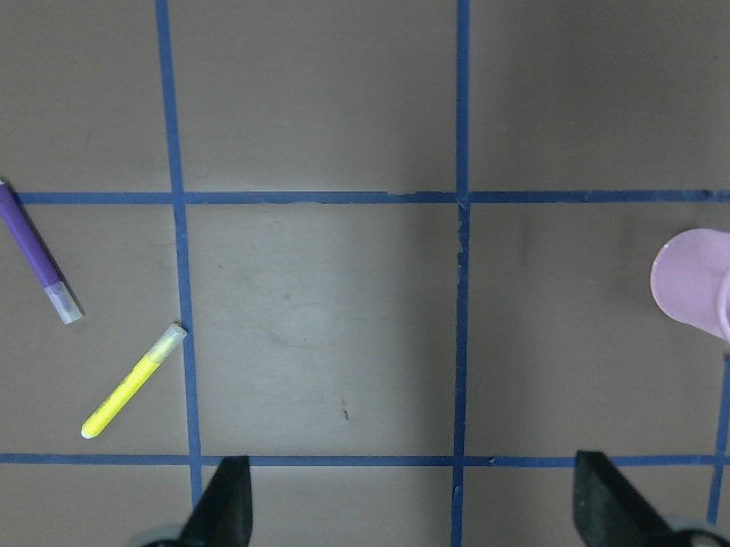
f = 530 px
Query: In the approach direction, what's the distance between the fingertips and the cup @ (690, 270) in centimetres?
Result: 24.3 cm or so.
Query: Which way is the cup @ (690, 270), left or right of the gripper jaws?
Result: My answer: right.
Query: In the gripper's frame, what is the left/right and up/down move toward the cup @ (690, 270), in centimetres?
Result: It's 22.8 cm right and 3.4 cm up in the gripper's frame.
